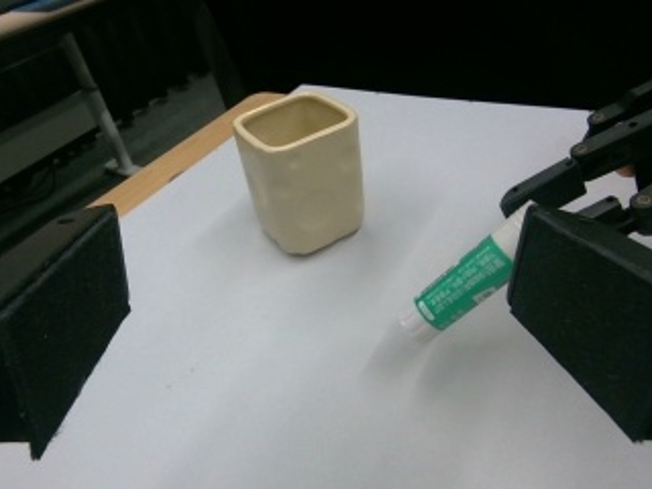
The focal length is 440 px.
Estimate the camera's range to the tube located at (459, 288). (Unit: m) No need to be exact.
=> 0.25
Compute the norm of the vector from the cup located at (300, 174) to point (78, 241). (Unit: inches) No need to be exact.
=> 10
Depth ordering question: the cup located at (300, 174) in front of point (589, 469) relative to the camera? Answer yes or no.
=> no
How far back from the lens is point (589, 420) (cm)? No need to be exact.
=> 25
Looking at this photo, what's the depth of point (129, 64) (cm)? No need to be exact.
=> 226
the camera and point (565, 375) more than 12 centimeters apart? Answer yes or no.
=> yes
